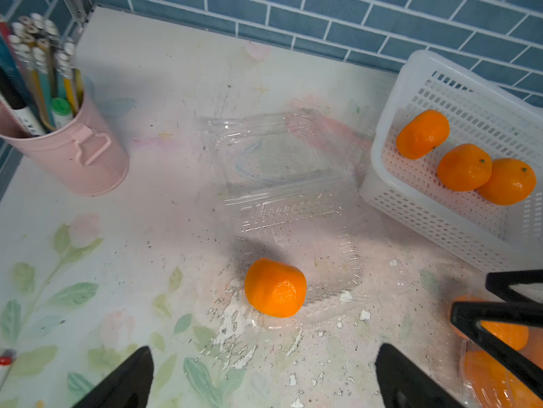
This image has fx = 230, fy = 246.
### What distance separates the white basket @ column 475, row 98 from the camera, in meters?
0.393m.

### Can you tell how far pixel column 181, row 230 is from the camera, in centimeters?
Approximately 32.0cm.

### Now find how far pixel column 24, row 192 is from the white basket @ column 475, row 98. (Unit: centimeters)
approx 69.2cm

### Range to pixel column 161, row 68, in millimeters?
The depth is 423mm.

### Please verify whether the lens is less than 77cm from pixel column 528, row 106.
yes

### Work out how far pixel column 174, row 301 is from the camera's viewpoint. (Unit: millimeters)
It's about 286mm away.

